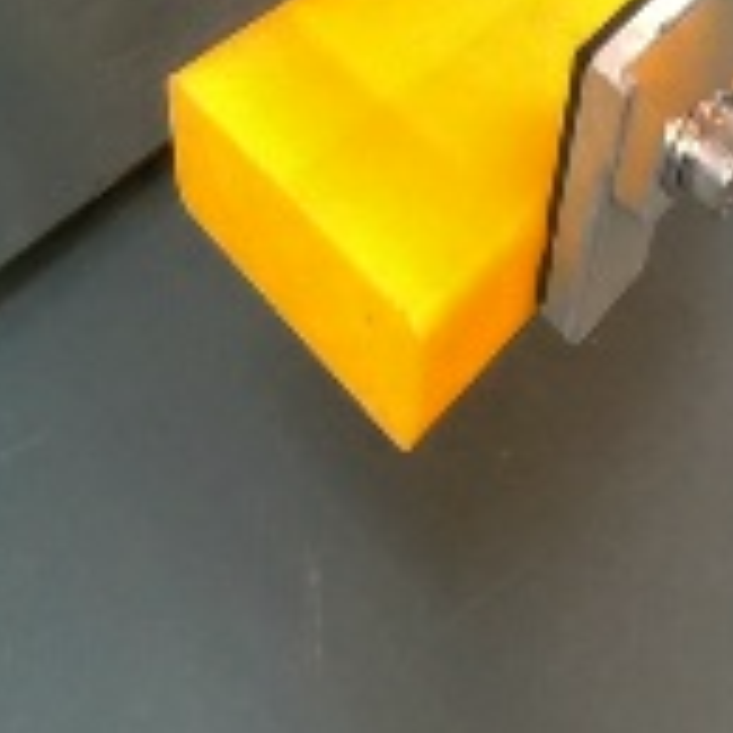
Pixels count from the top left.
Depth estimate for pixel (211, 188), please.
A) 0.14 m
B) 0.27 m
A
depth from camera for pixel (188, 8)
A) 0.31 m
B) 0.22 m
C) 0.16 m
B
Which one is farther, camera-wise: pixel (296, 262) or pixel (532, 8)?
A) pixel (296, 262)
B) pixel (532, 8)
B
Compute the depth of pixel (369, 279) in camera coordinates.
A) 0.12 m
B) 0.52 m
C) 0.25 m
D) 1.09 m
A
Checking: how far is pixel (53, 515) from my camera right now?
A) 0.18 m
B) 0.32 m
A
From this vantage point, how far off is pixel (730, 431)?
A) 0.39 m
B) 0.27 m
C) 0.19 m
C
